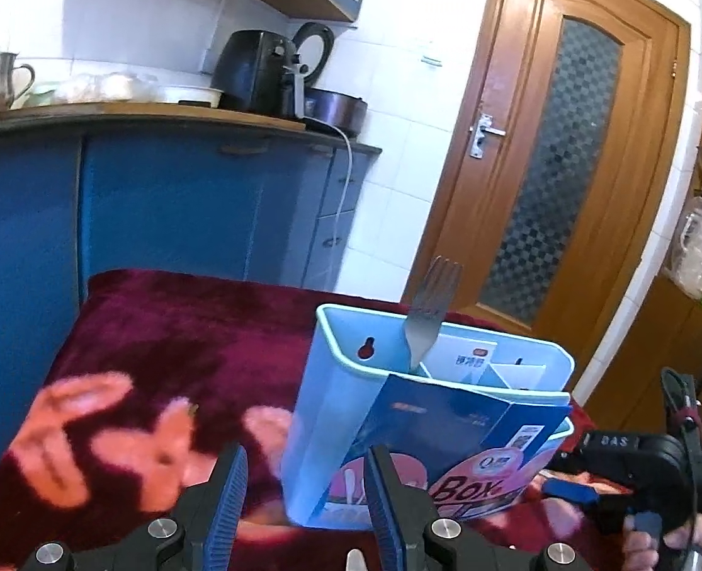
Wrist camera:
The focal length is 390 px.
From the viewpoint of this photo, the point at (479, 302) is 153cm away.
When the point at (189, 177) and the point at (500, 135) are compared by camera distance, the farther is the point at (500, 135).
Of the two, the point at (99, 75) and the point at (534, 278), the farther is the point at (534, 278).
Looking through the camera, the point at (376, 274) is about 165cm away.
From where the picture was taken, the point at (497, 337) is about 25cm away.
